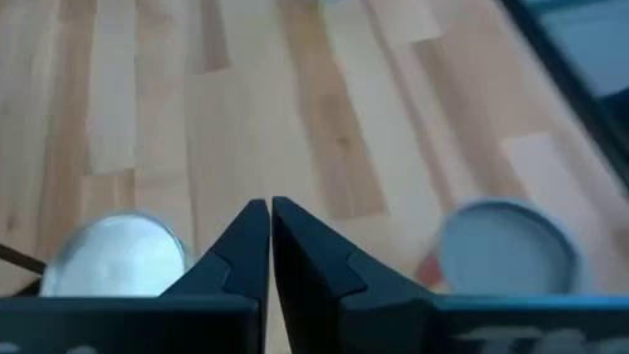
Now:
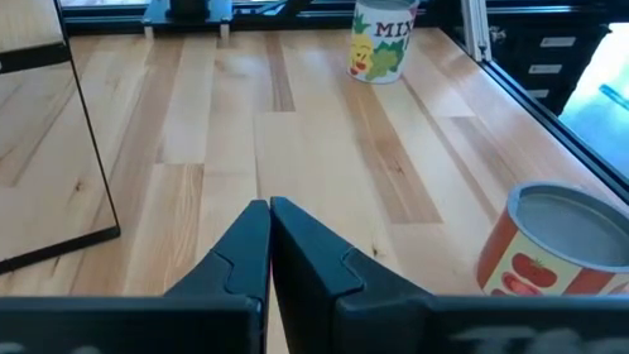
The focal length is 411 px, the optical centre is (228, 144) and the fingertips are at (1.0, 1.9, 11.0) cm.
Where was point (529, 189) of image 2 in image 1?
[477, 205]
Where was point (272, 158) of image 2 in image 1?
[206, 146]
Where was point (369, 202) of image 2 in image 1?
[310, 196]
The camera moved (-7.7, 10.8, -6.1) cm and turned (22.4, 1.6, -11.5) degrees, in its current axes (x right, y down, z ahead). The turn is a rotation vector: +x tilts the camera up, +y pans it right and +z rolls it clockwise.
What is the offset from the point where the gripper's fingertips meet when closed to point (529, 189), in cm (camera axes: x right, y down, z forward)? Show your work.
Same point in image 1: (477, 205)
Lens distortion: small
Without the rotation = (477, 205) rotated by (-22.4, -1.6, 11.5) degrees = (467, 445)
Parallax in y = 445 - 189 = 256 px
Pixels from centre = 445 - 144 = 301 px
Depth = (focal length * move down - pixels from centre * move ahead) / parallax = (411 * 10.8 - 301 * (-6.1)) / 256 = (4438.8 - (-1836.1)) / 256 = 6274.9 / 256 = 24.5 cm
Right of the camera ≈ 18.2 cm
Down from the camera ≈ 2.7 cm
From the fingertips = (right, down, depth) - fingertips = (18.2, 2.7, 24.5) - (1.0, 1.9, 11.0) = (17.2, 0.8, 13.5) cm
Would the fingertips close on that exact spot? no
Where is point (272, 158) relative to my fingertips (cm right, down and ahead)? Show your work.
Same point in image 1: (206, 146)
Lens distortion: small
Without the rotation = (206, 146) rotated by (-22.4, -1.6, 11.5) degrees = (175, 308)
Parallax in y = 308 - 158 = 150 px
Pixels from centre = 308 - 144 = 164 px
Depth = (focal length * move down - pixels from centre * move ahead) / parallax = (411 * 10.8 - 164 * (-6.1)) / 150 = (4438.8 - (-1000.4)) / 150 = 5439.2 / 150 = 36.3 cm
Right of the camera = (x - centre x) * depth / focal length = (272 - 228) * 36.3 / 411 = 3.9 cm
Down from the camera = (y - centre y) * depth / focal length = (158 - 144) * 36.3 / 411 = 1.2 cm
From the fingertips = (right, down, depth) - fingertips = (3.9, 1.2, 36.3) - (1.0, 1.9, 11.0) = (2.9, -0.7, 25.3) cm
Would the fingertips close on that exact spot? no
